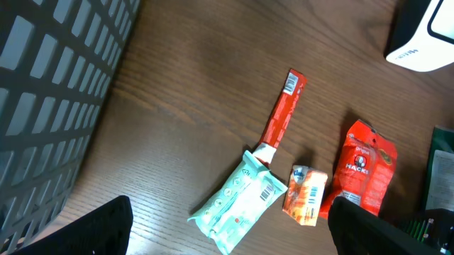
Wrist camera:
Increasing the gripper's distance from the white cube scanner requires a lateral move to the left.
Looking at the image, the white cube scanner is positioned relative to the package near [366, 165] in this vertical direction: up.
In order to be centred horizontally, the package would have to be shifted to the left.
